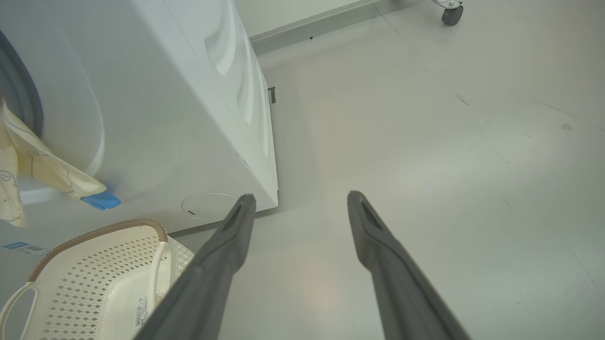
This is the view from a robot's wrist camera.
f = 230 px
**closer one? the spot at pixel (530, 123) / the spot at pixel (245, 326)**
The spot at pixel (245, 326).

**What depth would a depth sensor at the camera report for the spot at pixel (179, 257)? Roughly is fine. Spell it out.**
Three hundred seventy-six millimetres.

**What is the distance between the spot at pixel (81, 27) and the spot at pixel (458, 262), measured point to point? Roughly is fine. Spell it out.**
Five hundred forty-three millimetres.

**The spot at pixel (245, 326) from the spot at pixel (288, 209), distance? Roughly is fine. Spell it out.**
Two hundred twenty-two millimetres.

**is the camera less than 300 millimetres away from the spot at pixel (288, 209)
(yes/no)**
No.

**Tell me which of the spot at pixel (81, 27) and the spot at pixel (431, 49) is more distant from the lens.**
The spot at pixel (431, 49).

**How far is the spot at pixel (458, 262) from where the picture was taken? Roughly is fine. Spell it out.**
Three hundred seventy-two millimetres.

